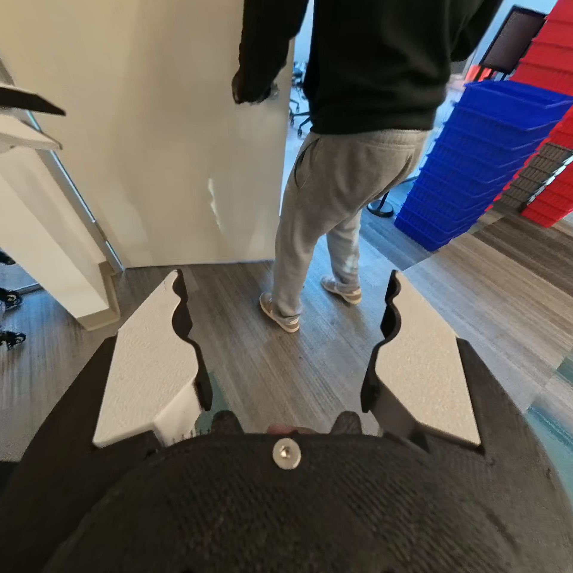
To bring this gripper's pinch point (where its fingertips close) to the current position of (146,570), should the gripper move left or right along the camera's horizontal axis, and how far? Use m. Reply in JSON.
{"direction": "left", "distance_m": 0.021}

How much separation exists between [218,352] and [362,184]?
95.8 centimetres

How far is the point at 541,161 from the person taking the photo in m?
2.126

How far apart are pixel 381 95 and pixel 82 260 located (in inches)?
49.24

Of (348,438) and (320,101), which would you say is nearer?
(348,438)

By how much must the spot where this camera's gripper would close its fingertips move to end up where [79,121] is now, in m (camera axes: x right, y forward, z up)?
(-0.763, 0.734, 0.592)

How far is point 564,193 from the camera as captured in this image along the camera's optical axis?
2064 mm

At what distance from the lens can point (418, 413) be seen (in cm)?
6.1

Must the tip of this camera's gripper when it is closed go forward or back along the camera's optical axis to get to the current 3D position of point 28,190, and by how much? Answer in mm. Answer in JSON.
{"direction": "forward", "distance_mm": 634}

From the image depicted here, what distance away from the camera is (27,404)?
95.4 cm

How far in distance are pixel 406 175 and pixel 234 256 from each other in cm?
108.7

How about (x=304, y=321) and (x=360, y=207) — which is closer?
(x=360, y=207)

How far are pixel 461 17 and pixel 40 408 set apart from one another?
5.661 ft

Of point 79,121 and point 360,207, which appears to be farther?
point 79,121

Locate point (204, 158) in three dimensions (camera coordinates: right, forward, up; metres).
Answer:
(-0.362, 1.058, 0.564)

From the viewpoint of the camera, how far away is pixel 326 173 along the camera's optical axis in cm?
68.4

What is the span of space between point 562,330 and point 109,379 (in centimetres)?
224.1

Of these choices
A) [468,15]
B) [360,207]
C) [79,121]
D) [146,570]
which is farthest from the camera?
[79,121]

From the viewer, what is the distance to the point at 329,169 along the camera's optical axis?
0.673m

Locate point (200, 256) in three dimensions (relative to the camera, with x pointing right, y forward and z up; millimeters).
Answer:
(-528, 1478, 184)

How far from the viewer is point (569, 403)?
1.178 m

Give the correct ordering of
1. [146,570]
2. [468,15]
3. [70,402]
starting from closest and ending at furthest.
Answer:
[146,570] → [70,402] → [468,15]

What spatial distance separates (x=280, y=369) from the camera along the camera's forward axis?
1.147 metres

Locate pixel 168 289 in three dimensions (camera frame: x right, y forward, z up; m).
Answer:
(-0.052, 0.106, -0.001)

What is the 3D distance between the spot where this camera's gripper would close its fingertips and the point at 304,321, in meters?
1.202

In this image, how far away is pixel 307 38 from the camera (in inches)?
110.46

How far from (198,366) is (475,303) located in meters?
1.928
